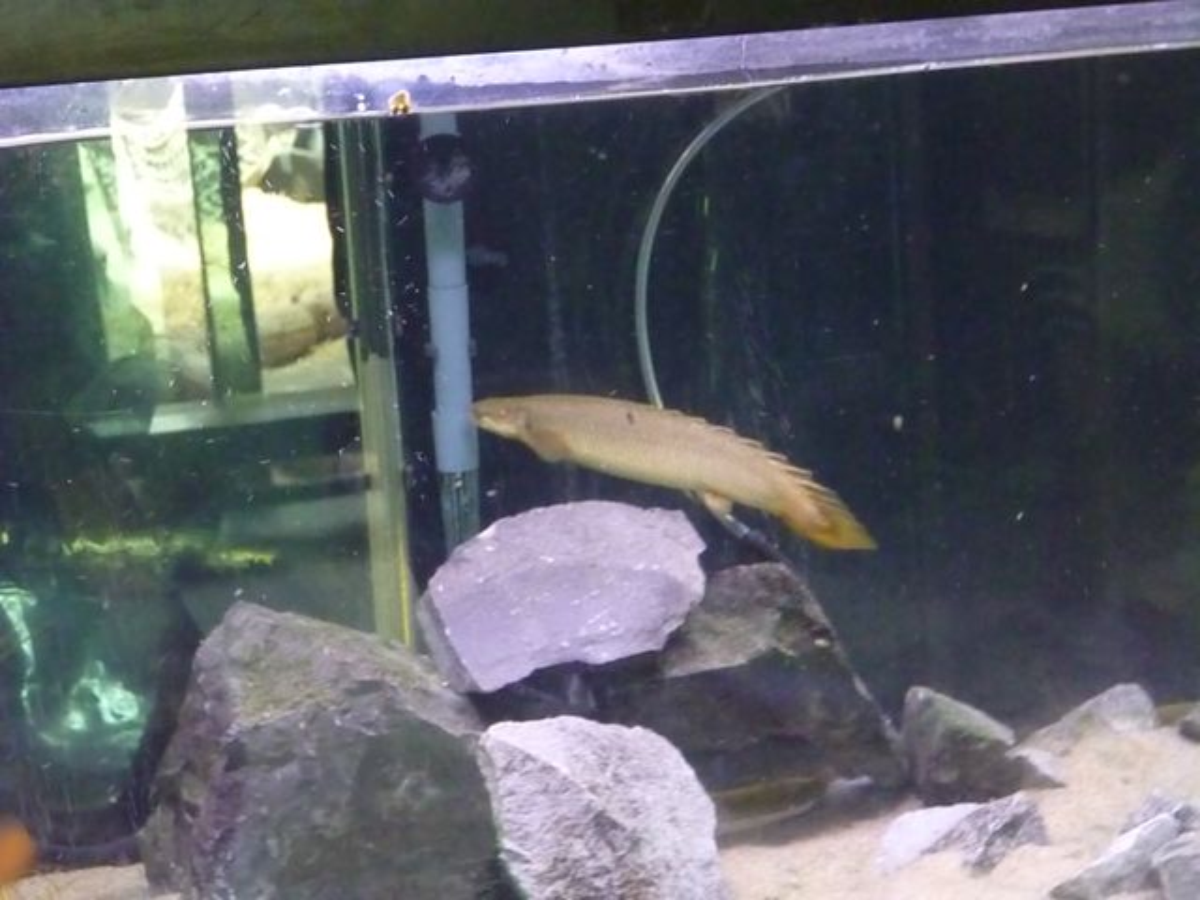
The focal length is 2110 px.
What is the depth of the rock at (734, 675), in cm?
138.0
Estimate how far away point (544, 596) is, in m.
1.27
